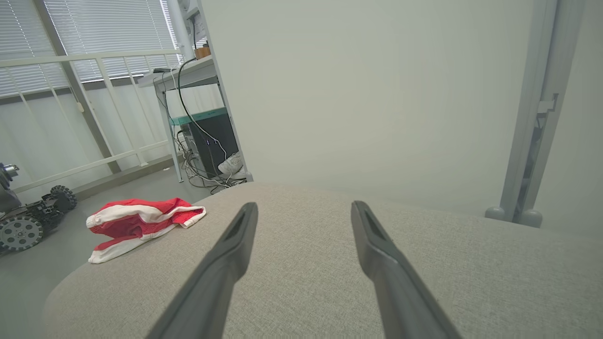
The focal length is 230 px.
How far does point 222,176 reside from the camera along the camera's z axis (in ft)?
5.280

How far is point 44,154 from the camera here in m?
1.657

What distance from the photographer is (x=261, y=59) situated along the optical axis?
776 mm

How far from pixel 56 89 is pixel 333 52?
86.70 inches

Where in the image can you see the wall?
(377,94)

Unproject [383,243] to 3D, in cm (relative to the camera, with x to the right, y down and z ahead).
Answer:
(2.8, 2.0, 8.2)

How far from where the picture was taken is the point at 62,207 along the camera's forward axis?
1482 millimetres

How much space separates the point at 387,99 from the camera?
0.591 m

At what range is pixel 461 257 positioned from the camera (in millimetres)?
256

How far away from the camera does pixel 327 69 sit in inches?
25.87

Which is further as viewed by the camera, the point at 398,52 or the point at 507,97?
the point at 398,52

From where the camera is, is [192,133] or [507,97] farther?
[192,133]

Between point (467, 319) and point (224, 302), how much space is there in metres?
0.218

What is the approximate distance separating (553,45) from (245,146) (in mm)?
942

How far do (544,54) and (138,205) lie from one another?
775 millimetres

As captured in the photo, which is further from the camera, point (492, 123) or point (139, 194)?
point (139, 194)

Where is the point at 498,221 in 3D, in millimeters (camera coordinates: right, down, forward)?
(282, 49, 329)

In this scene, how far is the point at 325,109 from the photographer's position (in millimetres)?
709
